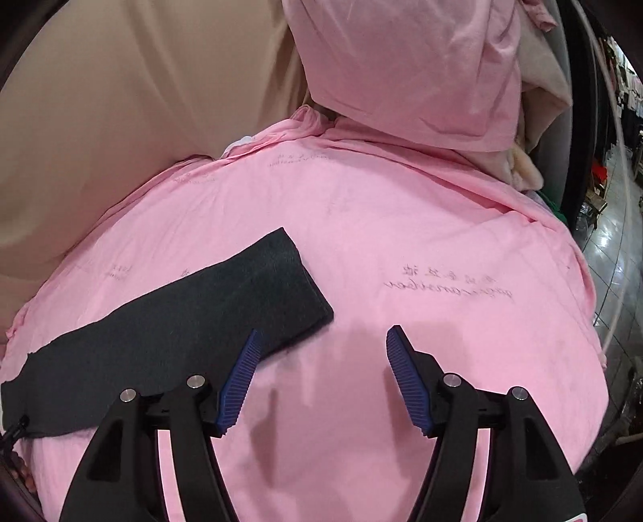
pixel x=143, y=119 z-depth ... 30 centimeters
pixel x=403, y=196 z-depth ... 26 centimeters
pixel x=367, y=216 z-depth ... 24 centimeters
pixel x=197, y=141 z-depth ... 40 centimeters
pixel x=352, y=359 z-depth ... 15 centimeters
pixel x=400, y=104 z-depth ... 22 centimeters
